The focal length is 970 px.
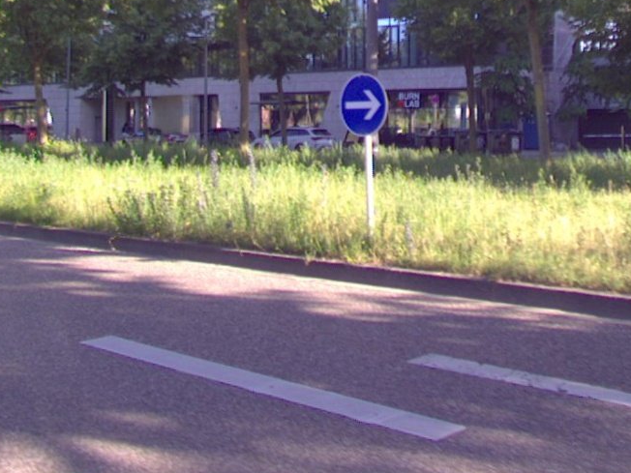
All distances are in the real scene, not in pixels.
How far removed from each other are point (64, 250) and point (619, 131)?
2035 inches

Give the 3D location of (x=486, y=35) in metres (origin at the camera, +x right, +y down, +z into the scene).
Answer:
(6.29, -7.13, 34.50)

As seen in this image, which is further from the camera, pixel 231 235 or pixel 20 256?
pixel 20 256

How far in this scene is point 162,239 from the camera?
10723 mm

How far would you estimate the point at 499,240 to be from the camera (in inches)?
339

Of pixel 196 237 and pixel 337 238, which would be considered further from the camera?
pixel 196 237

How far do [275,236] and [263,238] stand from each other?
119mm

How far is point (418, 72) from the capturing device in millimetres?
54168

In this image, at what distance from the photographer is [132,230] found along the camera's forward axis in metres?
11.1

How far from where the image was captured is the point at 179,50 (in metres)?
47.6

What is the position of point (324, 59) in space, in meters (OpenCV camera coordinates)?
(0.45, -7.90, 43.80)

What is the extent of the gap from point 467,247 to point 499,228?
1.11 ft

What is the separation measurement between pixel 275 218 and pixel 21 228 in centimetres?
374

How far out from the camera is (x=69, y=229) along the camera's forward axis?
1180 centimetres

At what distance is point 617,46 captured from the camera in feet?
107

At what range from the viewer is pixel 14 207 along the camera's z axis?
13033 millimetres

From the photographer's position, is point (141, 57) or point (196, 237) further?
point (141, 57)

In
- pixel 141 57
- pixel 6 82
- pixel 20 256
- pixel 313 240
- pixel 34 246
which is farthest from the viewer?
pixel 6 82

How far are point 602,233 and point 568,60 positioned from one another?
49.1 meters

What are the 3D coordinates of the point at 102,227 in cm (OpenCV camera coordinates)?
(-248, -12, 1160)

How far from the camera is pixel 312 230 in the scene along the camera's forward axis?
958cm

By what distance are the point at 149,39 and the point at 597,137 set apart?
3464 centimetres

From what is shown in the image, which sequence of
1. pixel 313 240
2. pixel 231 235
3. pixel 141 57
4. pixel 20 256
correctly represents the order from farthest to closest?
pixel 141 57
pixel 20 256
pixel 231 235
pixel 313 240
